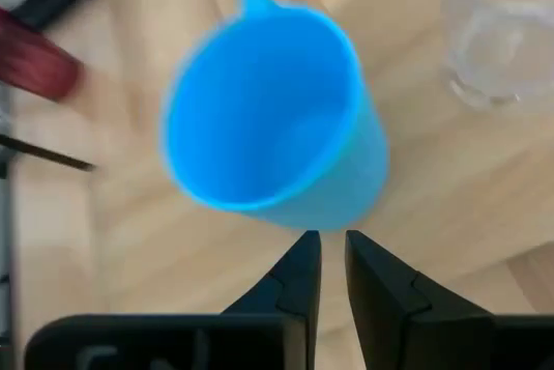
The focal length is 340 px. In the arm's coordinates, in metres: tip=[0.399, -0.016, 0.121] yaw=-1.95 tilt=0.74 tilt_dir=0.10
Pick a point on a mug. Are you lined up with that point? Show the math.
Mug: at (271, 133)
Spot straight below the gripper: (388, 261)
Error right in the picture ~ -0.062 m
Error up in the picture ~ 0.077 m
Picture right, in the arm's axes = (cos(yaw), sin(yaw)) = (cos(-1.95), sin(-1.95)) = (-0.370, -0.929)
Picture up, in the arm's axes = (-sin(yaw), cos(yaw)) = (0.929, -0.370)
Move = error right * picture right + error up * picture up = -0.062 * (-0.370, -0.929) + 0.077 * (0.929, -0.370) = (0.094, 0.029) m
Target = tip + move = (0.399, -0.016) + (0.094, 0.029) = (0.493, 0.013) m
Length of the move = sqrt(0.094**2 + 0.029**2) = 0.098 m
Lined up (within 0.02 m)? 0.098 >= 0.02, so no
